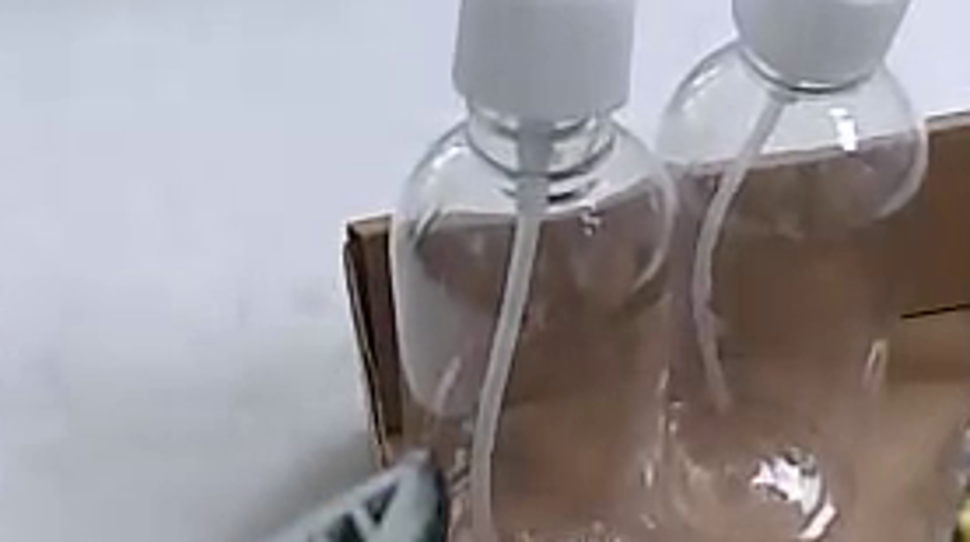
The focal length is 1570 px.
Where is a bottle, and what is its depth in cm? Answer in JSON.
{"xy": [537, 208], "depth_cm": 21.3}
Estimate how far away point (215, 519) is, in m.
0.30
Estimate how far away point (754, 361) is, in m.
0.27
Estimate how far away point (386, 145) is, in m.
0.38
